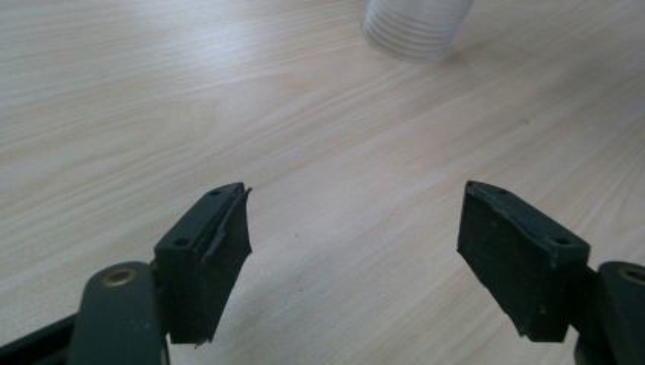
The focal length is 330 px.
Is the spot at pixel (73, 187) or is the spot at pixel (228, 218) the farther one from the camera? The spot at pixel (73, 187)
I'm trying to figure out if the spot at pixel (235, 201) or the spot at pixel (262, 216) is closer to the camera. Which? The spot at pixel (235, 201)
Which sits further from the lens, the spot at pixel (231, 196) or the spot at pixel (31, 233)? The spot at pixel (31, 233)
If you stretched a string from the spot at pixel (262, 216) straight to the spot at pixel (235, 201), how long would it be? About 63 mm
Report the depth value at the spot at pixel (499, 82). About 238 mm
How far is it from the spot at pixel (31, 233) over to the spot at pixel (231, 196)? About 103 mm
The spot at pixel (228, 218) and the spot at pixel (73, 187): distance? About 107 mm
